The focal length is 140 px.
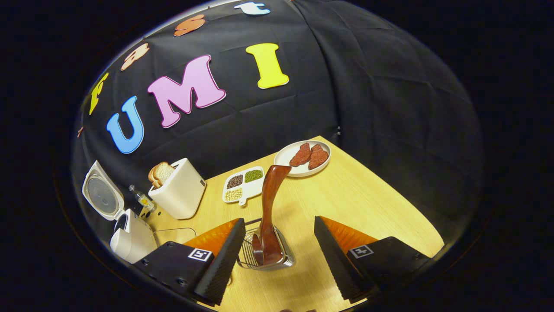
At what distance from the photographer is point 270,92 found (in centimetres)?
59.4

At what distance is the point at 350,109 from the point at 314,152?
0.454m

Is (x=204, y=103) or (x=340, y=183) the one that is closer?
(x=340, y=183)

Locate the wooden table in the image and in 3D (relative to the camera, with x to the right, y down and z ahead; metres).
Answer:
[368,208], at (0.196, 0.119, 0.234)

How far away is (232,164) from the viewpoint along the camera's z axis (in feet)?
2.311

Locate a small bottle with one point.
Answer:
(142,199)

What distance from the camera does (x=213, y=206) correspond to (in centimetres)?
40.9

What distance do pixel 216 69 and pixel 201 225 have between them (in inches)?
28.03

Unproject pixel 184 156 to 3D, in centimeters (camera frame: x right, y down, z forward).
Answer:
(-47.9, -1.6, 60.4)

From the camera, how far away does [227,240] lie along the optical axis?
91 mm

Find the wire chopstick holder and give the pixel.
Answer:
(283, 261)

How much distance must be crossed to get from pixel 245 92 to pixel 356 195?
622 millimetres

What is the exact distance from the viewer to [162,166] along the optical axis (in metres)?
0.358

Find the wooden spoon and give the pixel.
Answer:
(269, 208)

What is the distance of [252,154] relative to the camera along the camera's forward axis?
713 millimetres

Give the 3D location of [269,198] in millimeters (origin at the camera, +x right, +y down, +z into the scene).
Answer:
(-10, 59, 177)

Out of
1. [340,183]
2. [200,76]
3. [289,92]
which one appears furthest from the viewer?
[289,92]

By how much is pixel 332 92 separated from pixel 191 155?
86.9 centimetres

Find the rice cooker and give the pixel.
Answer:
(127, 236)

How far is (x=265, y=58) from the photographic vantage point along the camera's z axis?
0.501 meters

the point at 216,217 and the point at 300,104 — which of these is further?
the point at 300,104

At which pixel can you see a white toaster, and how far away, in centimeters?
(178, 195), 34.8 centimeters

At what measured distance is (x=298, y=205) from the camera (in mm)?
317
